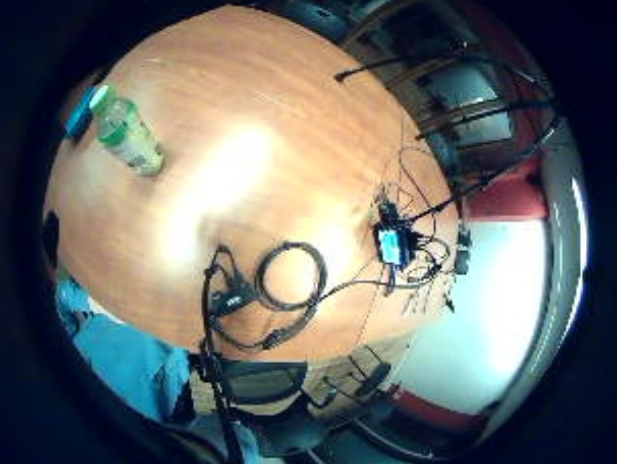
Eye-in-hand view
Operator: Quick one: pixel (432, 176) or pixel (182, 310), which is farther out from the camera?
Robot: pixel (432, 176)
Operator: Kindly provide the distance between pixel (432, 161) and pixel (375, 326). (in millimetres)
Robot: 994
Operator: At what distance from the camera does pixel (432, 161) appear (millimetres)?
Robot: 741
